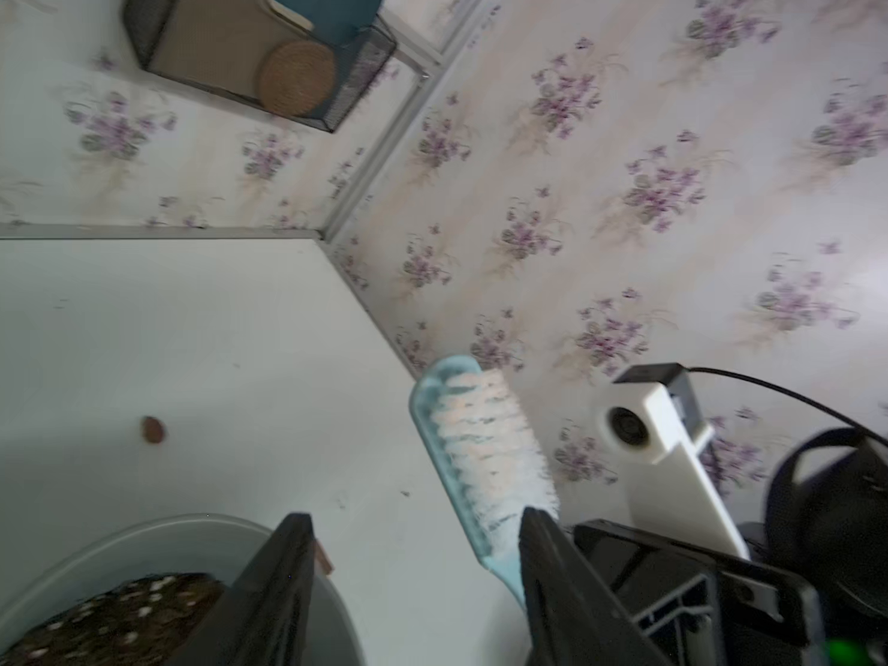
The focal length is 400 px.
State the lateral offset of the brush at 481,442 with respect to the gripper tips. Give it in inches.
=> 0.8 in right
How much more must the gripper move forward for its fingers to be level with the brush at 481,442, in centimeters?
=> 4.0 cm
